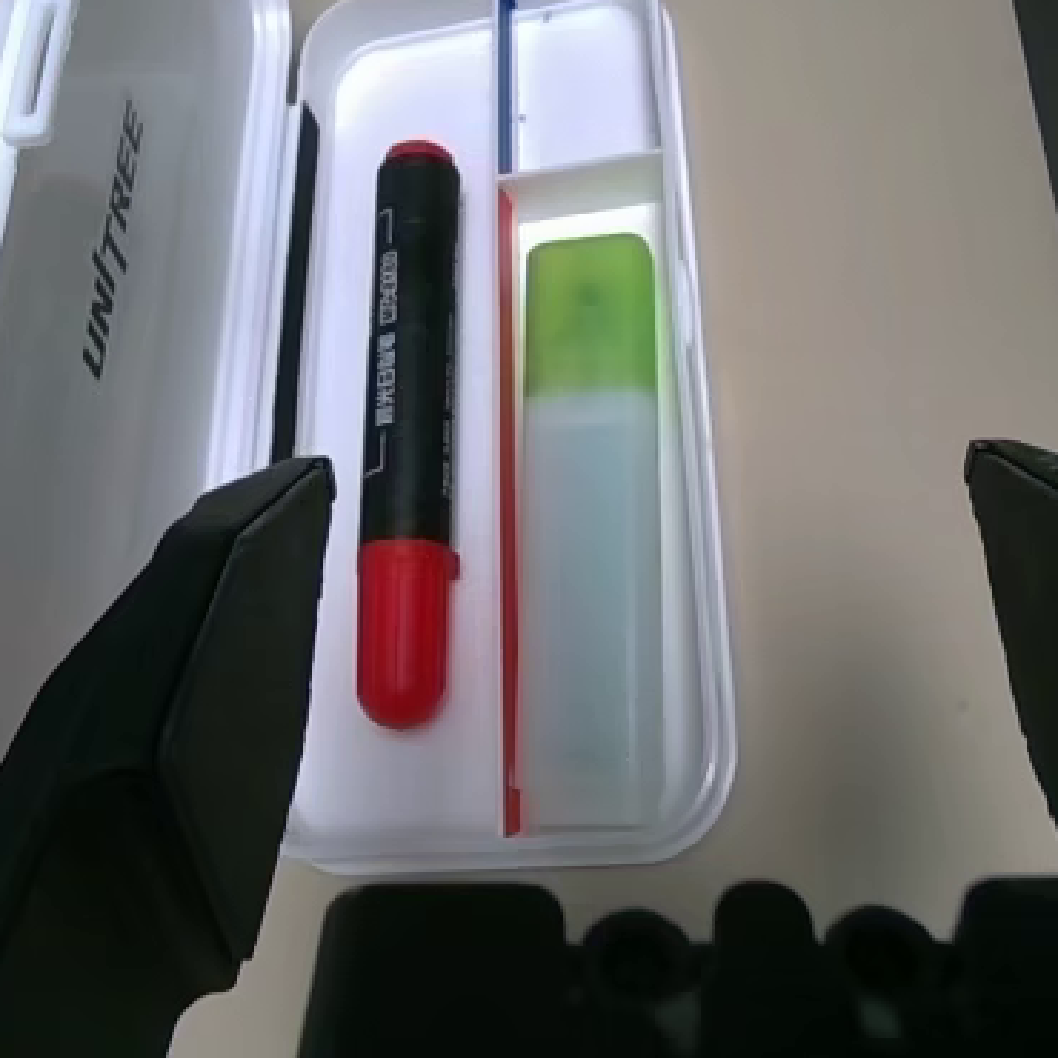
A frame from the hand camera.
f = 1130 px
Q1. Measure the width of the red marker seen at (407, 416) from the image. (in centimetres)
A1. It measures about 1.7 cm.

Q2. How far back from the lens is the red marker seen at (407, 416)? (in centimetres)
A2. 22.4 cm or so.

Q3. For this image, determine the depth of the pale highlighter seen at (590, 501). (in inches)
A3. 8.6 in or so.

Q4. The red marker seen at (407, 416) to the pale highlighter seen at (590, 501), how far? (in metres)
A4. Straight line: 0.040 m.

